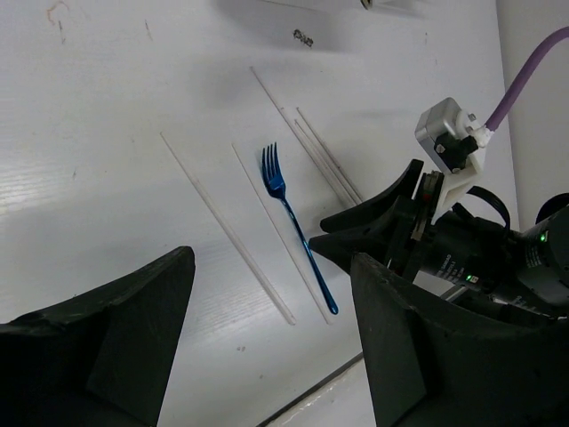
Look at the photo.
**Is the blue fork at [273, 180] less than 0.1 metres away from the gripper tips or not?**
Nope

